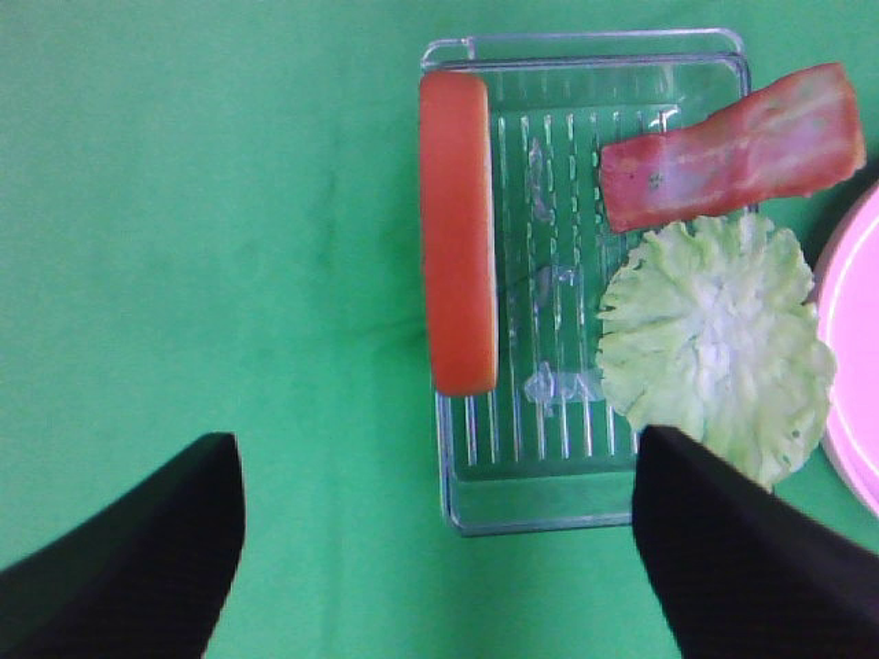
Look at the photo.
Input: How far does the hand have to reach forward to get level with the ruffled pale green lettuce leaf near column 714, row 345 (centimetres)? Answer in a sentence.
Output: The forward offset of the ruffled pale green lettuce leaf near column 714, row 345 from the gripper's fingertips along the gripper's axis is 17.0cm.
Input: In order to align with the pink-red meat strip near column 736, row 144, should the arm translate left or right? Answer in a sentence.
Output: Measured against the claw, the pink-red meat strip near column 736, row 144 lies right.
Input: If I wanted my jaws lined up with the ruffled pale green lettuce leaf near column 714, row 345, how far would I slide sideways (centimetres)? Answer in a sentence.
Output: Seen from the wrist camera, the ruffled pale green lettuce leaf near column 714, row 345 is offset from the fingertips by 12.5cm right.
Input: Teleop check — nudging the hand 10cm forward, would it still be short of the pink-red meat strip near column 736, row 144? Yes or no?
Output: yes
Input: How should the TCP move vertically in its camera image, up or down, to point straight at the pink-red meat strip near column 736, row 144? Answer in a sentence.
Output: In my own camera frame, to point at the pink-red meat strip near column 736, row 144 I have to go up.
